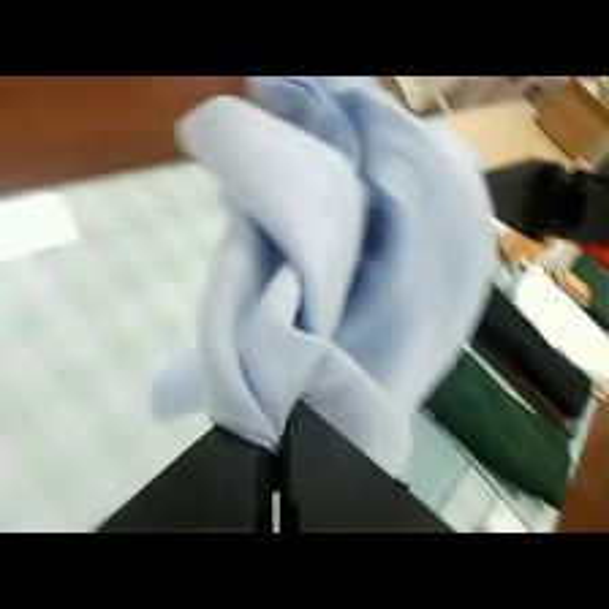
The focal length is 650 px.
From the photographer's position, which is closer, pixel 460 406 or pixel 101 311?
pixel 101 311

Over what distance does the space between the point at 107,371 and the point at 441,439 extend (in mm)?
530

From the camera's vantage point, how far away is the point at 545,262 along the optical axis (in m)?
1.710

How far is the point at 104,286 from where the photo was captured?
792 millimetres

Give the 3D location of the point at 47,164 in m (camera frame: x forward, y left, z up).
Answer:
(0.859, 0.310, 0.198)

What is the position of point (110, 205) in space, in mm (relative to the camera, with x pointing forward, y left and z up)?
(881, 234, 148)

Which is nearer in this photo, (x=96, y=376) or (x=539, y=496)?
(x=96, y=376)

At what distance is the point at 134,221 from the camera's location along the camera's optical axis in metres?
0.891

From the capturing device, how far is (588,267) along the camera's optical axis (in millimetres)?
1893

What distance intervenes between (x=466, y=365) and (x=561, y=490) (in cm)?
24.3

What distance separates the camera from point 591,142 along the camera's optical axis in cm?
279.6

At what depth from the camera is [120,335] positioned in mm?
762

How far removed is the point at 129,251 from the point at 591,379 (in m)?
1.040

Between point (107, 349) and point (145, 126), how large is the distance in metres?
0.456

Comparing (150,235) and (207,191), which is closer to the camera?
(150,235)

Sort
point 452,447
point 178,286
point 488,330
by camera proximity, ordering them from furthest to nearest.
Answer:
point 488,330
point 452,447
point 178,286

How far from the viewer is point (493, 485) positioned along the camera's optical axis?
997 millimetres

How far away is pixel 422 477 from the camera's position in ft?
3.010

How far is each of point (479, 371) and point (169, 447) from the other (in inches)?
24.29

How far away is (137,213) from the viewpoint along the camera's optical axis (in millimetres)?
904

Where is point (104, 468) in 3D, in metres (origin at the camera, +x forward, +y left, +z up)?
(0.651, 0.178, -0.154)

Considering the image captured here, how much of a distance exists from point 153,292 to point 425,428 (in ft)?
1.500

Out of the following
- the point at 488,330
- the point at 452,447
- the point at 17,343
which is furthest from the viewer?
the point at 488,330
